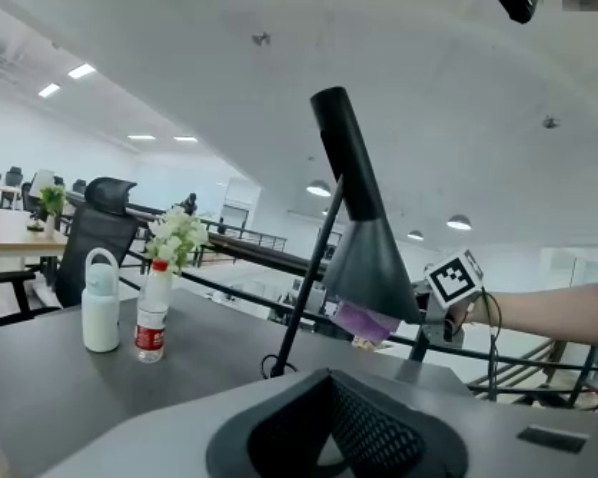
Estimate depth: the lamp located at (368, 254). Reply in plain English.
By my estimate, the lamp located at (368, 254) is 225 millimetres from the camera.
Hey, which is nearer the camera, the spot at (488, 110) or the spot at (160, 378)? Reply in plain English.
Of the two, the spot at (488, 110) and the spot at (160, 378), the one nearest the camera is the spot at (160, 378).
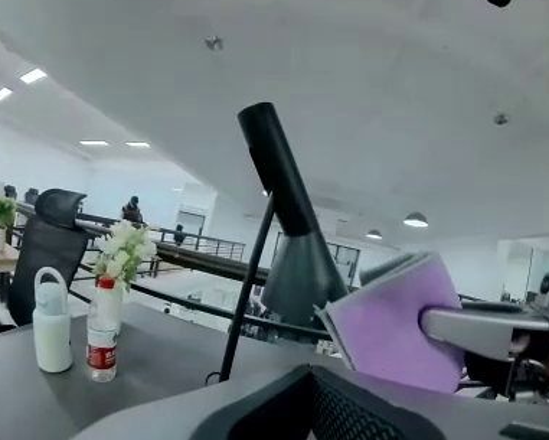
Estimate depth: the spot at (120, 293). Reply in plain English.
By my estimate, the spot at (120, 293) is 544 millimetres from the camera.
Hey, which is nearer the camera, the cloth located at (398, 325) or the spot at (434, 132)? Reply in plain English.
Of the two, the cloth located at (398, 325) and the spot at (434, 132), the one nearest the camera is the cloth located at (398, 325).
